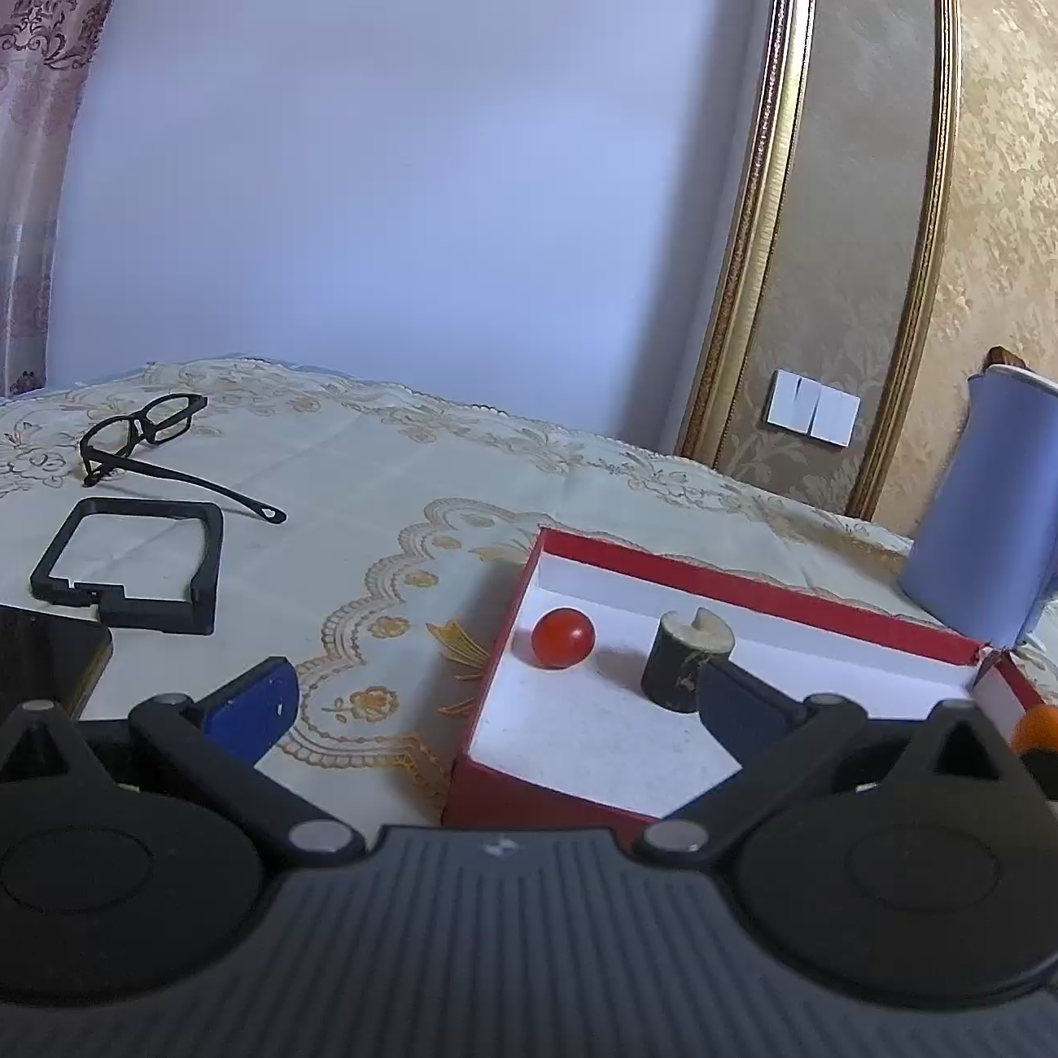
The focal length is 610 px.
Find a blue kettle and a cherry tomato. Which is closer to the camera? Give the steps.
Blue kettle: pixel (994, 534), depth ~ 38.0 cm
Cherry tomato: pixel (564, 633), depth ~ 25.8 cm
Comparison: 25.8 < 38.0
Closer to the camera: cherry tomato
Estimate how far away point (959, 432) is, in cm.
94.6
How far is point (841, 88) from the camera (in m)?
0.711
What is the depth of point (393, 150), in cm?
85.0
